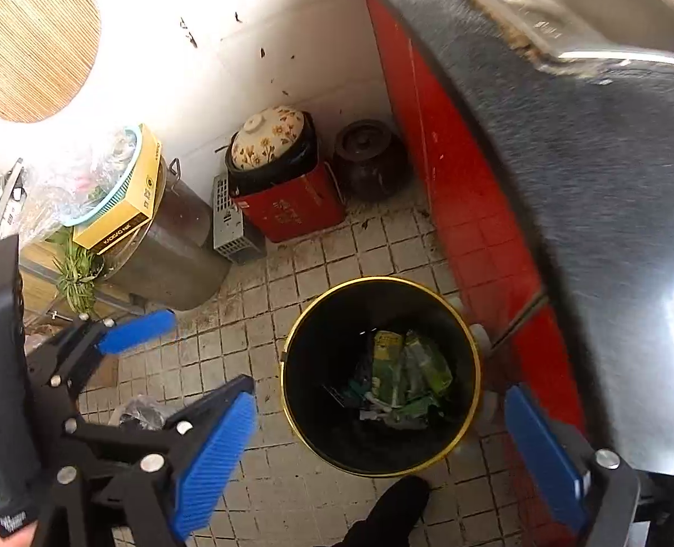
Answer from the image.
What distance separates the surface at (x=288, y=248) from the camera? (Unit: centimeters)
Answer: 109.0 cm
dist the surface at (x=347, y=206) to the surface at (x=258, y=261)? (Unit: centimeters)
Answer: 33.8 cm
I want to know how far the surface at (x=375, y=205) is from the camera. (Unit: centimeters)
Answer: 105.5 cm
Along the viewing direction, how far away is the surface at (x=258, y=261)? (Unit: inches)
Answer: 43.5 in
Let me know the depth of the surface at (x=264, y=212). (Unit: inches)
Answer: 37.1 in
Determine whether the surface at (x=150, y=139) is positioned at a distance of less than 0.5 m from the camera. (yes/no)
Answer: no
